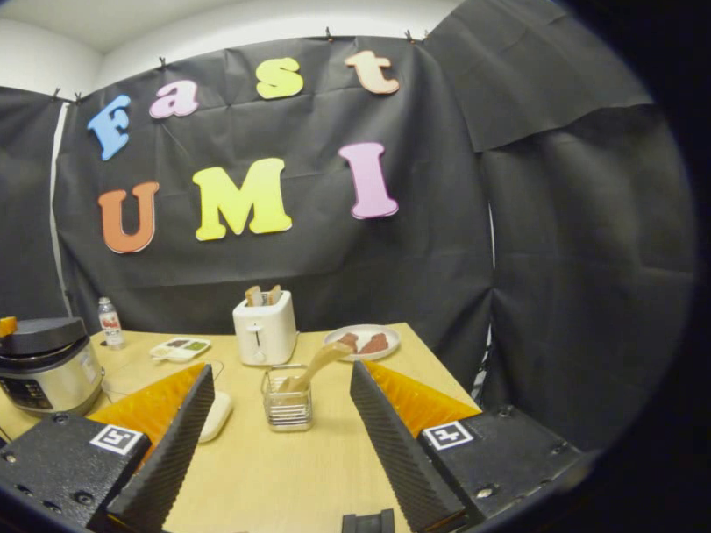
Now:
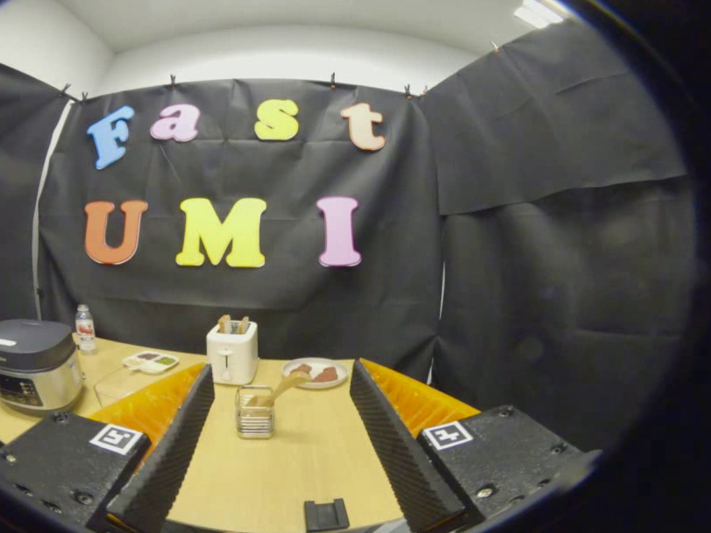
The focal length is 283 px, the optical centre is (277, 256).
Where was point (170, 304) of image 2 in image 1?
[198, 284]
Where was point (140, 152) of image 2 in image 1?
[143, 134]
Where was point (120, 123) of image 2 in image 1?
[118, 112]
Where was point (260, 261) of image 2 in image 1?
[287, 223]
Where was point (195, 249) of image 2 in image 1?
[214, 221]
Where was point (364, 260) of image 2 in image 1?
[401, 208]
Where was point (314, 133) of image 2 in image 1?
[321, 85]
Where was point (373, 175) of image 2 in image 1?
[394, 118]
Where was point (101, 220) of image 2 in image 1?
[115, 209]
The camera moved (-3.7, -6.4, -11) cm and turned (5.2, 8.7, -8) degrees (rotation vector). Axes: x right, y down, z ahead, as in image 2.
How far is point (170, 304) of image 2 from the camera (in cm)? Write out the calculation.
Same point in image 1: (198, 284)
Lens distortion: too large to triangulate
Estimated depth ~ 106.1 cm
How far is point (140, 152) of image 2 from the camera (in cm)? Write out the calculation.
Same point in image 1: (143, 134)
Lens distortion: too large to triangulate
Estimated depth ~ 114.5 cm
